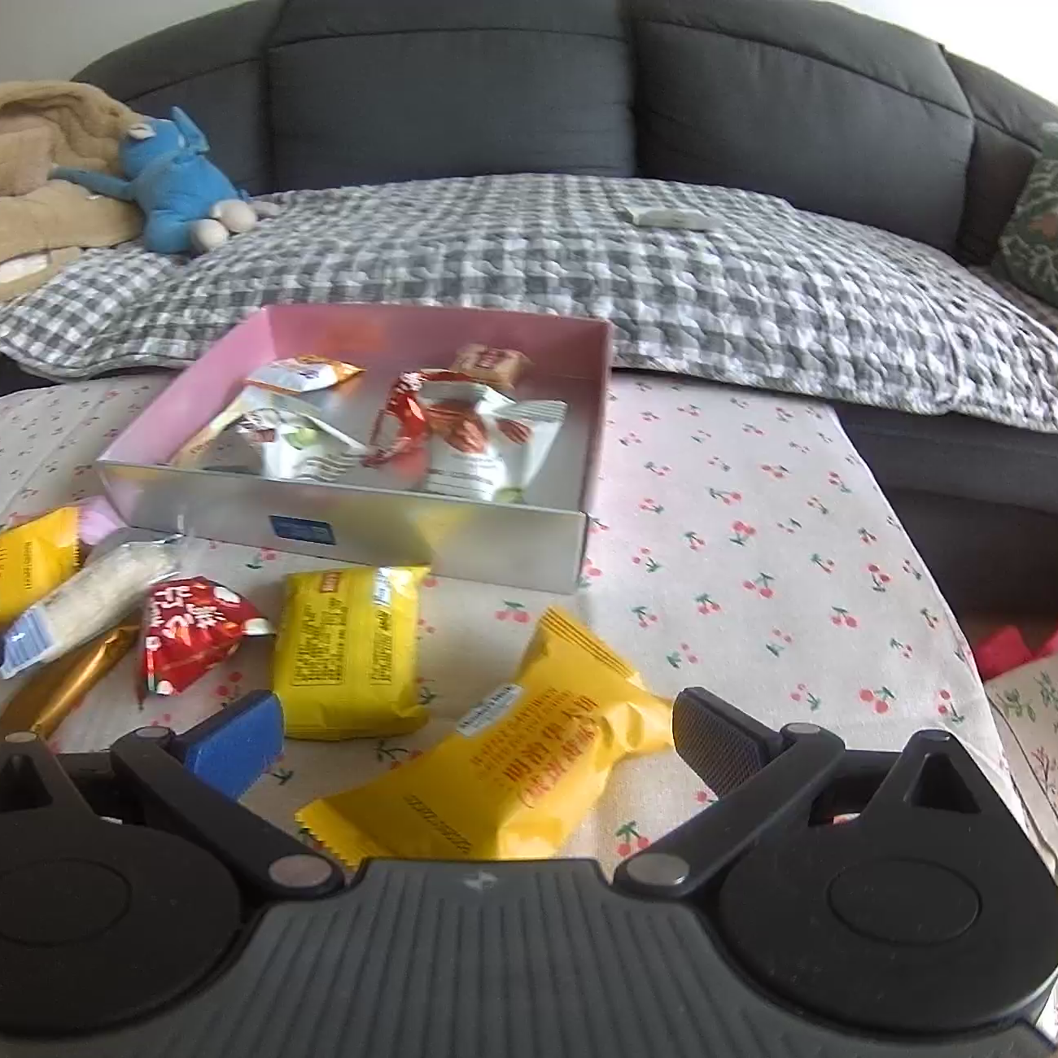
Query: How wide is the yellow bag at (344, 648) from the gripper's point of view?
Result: 0.052 m
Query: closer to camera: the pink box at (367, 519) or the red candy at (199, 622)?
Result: the red candy
